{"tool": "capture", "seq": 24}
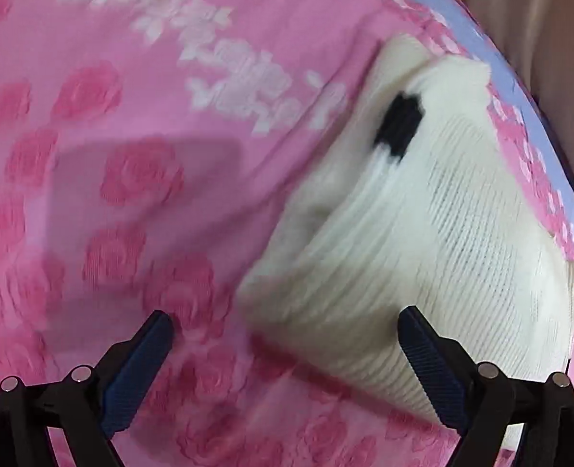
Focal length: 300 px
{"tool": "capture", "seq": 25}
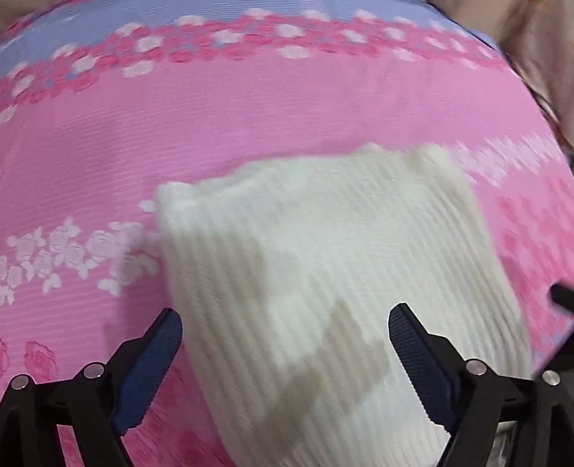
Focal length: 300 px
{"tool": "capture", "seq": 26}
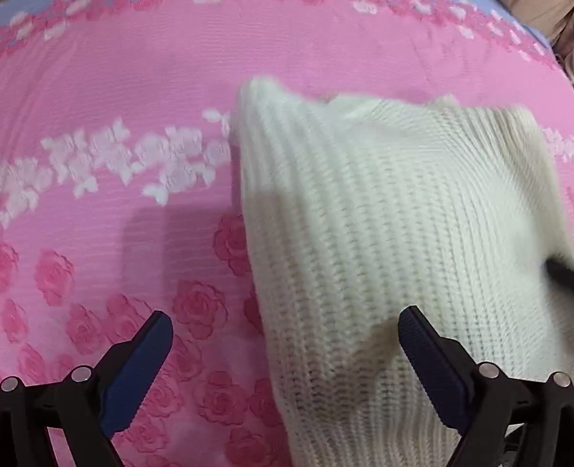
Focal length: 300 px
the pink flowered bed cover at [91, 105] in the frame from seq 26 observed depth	19 cm
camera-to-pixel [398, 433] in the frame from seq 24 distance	15 cm
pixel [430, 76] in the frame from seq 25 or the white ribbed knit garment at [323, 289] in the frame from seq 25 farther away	pixel [430, 76] in the frame from seq 25
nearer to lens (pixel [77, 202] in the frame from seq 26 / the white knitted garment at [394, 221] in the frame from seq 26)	the white knitted garment at [394, 221] in the frame from seq 26
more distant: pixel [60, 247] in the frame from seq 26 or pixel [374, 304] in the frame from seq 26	pixel [60, 247] in the frame from seq 26
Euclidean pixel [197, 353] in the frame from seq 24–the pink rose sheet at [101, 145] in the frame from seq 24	10 cm
